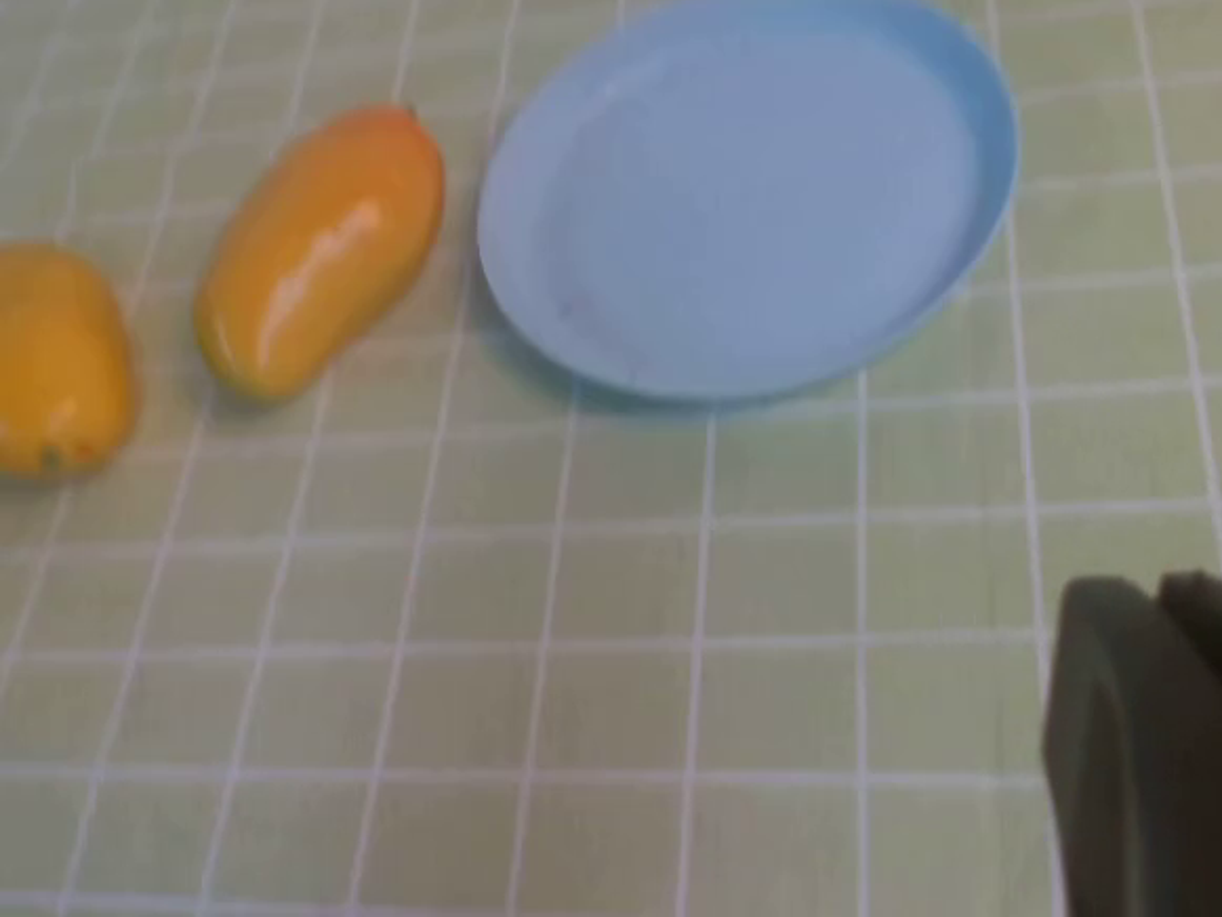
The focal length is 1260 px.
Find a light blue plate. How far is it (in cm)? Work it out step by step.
Position in the image: (745, 192)
Endpoints: (486, 278), (1009, 104)
Apparent size = √((1009 - 486)² + (278 - 104)²) = 551 px
Real size ≈ 17.8 cm
Depth = focal length × real size / apparent size = 1260 × 17.8 / 551 = 40.7 cm
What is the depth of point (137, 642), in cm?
39.4
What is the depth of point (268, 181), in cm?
43.1
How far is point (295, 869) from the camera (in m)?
0.354
